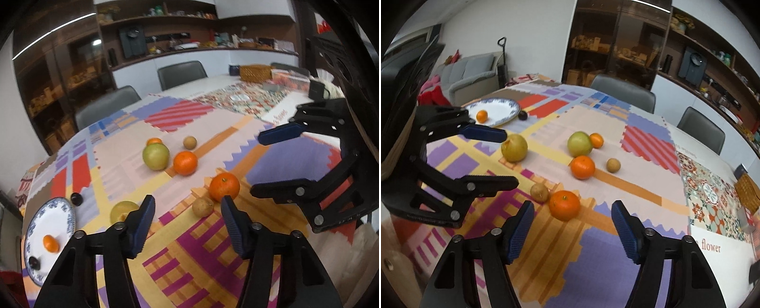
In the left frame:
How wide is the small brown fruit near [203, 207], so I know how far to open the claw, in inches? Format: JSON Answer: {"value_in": 1.1}
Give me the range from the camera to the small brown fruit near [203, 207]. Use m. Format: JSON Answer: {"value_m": 0.168}
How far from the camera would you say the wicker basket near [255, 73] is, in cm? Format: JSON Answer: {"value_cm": 62.0}
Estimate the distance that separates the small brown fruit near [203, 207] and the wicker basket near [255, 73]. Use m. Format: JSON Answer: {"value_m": 0.777}
